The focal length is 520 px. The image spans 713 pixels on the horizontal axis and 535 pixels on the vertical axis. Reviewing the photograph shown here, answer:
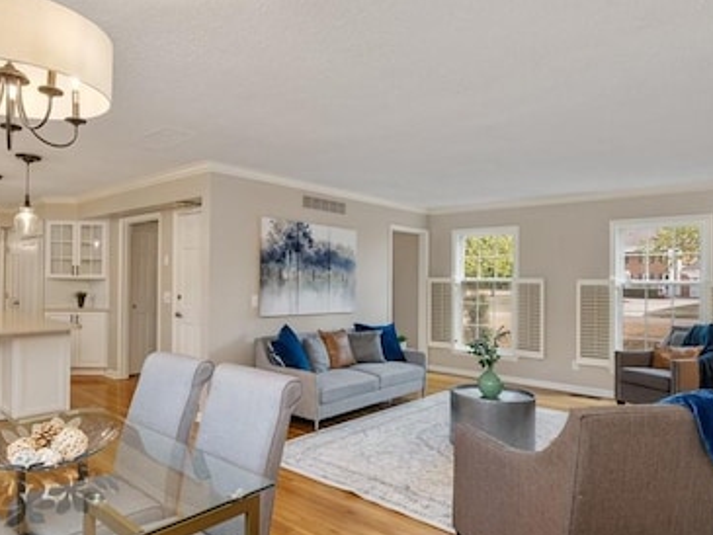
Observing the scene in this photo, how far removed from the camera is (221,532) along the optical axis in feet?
5.65

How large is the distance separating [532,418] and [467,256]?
12.2ft

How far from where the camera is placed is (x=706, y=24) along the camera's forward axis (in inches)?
95.6

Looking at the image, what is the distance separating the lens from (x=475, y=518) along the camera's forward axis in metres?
2.40

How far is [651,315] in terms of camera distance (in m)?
6.13

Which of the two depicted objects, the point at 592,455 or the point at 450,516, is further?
the point at 450,516

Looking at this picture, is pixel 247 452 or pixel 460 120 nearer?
pixel 247 452

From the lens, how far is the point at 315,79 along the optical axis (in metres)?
2.87

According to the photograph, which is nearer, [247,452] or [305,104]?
[247,452]

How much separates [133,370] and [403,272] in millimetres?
4176

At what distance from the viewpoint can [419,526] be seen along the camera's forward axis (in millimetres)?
2900

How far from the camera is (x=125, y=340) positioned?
21.7ft

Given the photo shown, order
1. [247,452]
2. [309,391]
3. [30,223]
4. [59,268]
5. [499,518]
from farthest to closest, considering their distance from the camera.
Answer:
[59,268] → [309,391] → [30,223] → [499,518] → [247,452]

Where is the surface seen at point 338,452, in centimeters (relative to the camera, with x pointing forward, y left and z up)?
(402, 16, -143)

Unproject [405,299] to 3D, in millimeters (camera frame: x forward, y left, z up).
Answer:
(8047, -691, -491)

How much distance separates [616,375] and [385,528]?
3.61 metres

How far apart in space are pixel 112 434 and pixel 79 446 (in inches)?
11.0

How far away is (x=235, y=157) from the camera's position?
4.54 meters

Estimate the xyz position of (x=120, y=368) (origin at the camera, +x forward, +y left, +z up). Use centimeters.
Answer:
(655, 314, -133)

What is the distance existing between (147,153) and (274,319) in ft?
6.83

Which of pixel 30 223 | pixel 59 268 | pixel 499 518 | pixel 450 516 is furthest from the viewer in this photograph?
pixel 59 268

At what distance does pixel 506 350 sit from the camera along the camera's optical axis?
7.06 m

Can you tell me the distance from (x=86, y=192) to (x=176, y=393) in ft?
16.7
